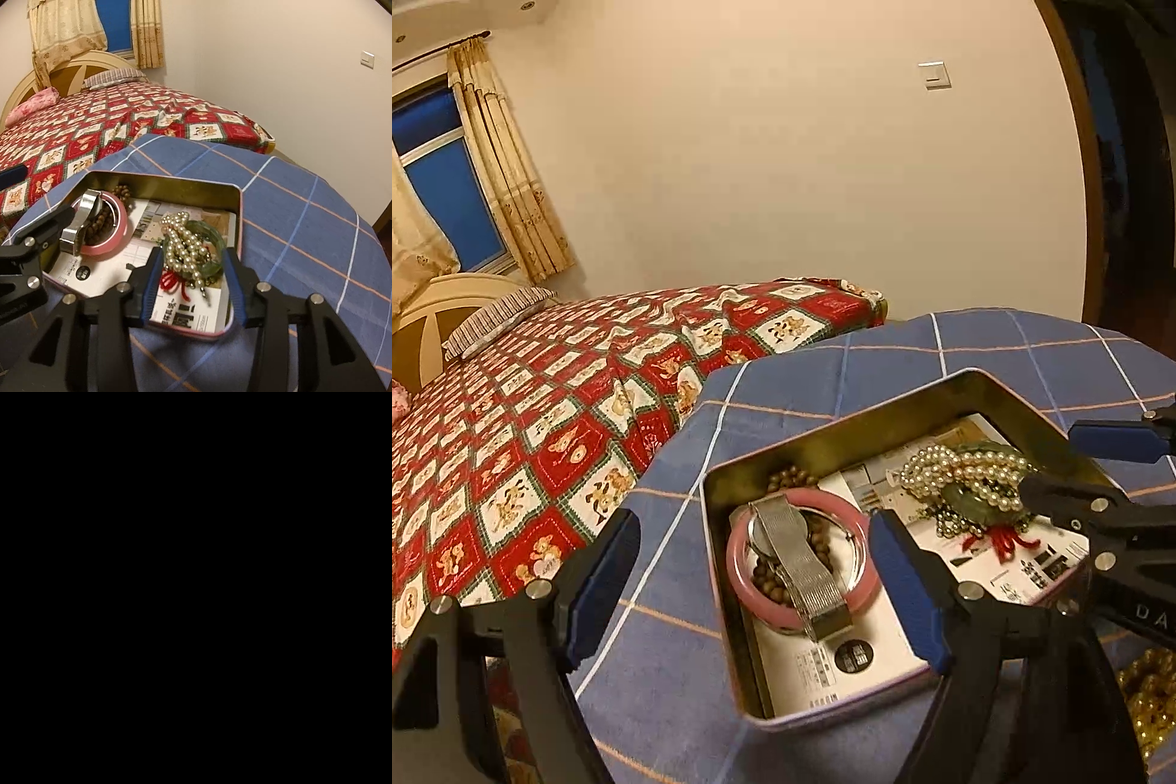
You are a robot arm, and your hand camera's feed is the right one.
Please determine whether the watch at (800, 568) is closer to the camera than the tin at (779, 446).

yes

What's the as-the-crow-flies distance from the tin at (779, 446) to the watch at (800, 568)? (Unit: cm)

About 8.3 cm apart.

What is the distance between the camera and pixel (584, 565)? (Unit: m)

0.075 m or so.

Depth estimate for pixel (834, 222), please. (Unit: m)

I'd say 1.355 m.

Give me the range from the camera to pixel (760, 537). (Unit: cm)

17.0 cm from the camera.

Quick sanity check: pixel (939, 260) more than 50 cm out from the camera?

yes

